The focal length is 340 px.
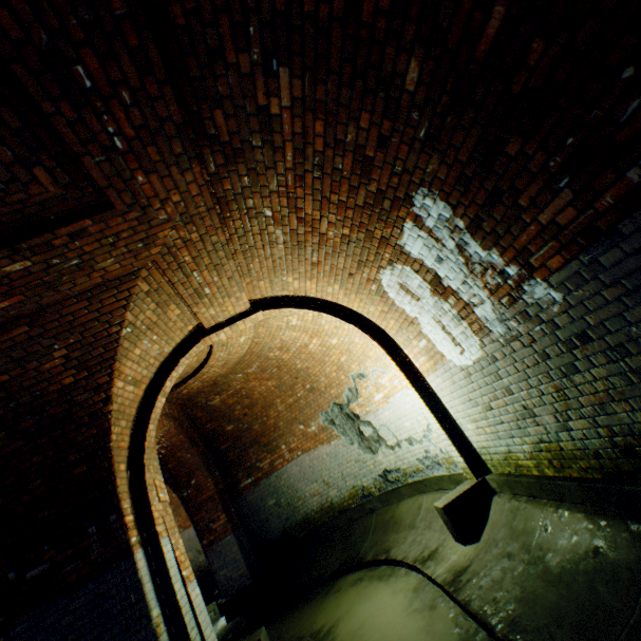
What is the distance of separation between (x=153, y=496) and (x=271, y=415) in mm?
4447

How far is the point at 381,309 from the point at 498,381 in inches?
77.7

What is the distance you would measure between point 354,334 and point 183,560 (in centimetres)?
438

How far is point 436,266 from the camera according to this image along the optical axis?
11.8 ft

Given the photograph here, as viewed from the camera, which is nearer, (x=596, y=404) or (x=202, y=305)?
(x=596, y=404)

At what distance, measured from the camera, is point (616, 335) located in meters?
2.31

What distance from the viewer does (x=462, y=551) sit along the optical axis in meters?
4.48

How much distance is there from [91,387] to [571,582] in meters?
5.39

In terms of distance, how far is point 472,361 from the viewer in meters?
3.96

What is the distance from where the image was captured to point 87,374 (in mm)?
4209

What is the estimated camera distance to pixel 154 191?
9.83 feet

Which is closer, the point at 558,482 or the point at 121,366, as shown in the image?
the point at 558,482

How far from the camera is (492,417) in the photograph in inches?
163

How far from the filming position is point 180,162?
288 centimetres

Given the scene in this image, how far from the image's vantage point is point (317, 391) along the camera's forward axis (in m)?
8.52

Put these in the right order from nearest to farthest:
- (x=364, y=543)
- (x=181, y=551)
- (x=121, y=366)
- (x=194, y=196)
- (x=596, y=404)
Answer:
(x=596, y=404) → (x=194, y=196) → (x=121, y=366) → (x=181, y=551) → (x=364, y=543)

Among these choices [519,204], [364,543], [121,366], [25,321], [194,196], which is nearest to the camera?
[519,204]

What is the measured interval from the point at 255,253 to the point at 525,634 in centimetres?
468

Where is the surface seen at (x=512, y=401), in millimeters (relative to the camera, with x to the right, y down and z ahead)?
(2083, 880, 3656)

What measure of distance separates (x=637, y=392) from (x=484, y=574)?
2747mm

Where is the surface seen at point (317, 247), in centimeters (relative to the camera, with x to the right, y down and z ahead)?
(-4, -97, 448)

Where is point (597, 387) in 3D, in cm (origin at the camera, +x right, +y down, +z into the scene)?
(216, 52, 263)

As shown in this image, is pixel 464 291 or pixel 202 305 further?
pixel 202 305
